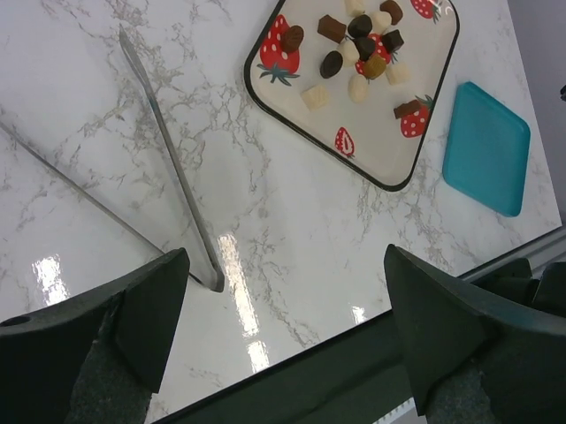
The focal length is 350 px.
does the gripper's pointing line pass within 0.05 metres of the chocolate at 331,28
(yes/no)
no
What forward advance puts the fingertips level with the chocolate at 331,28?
38.6 centimetres ahead.
